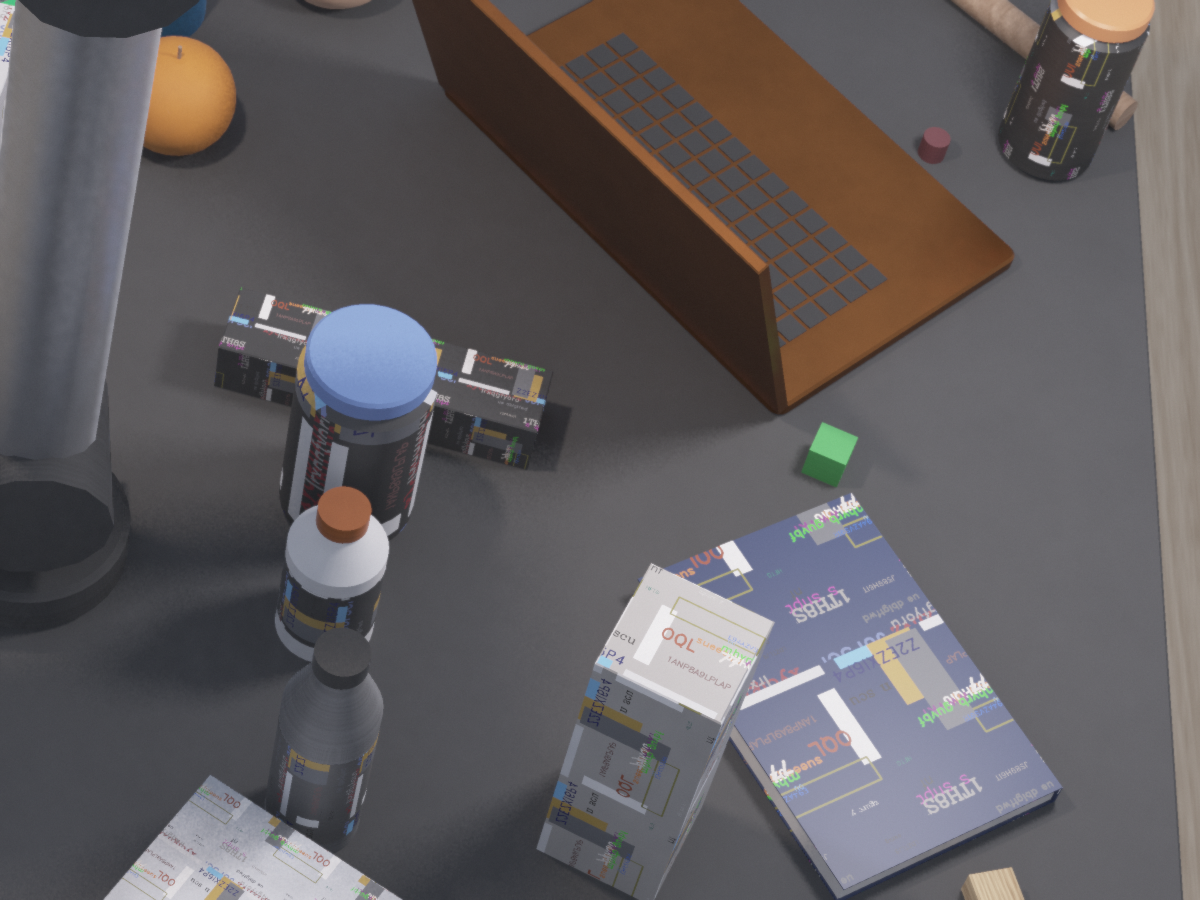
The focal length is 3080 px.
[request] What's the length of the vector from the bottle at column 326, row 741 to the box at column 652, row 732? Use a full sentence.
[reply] Measured point to point, the bottle at column 326, row 741 and the box at column 652, row 732 are 0.17 meters apart.
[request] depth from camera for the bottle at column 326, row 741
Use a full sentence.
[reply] From where the picture was taken, the bottle at column 326, row 741 is about 1.62 meters away.
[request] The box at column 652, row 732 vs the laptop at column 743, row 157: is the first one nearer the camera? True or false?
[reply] True.
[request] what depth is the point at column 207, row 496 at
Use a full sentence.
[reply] In this image, the depth of the point at column 207, row 496 is roughly 1.85 meters.
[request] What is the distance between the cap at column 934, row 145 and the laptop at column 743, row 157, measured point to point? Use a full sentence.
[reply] Taking depth into account, the cap at column 934, row 145 and the laptop at column 743, row 157 are 0.14 meters apart.
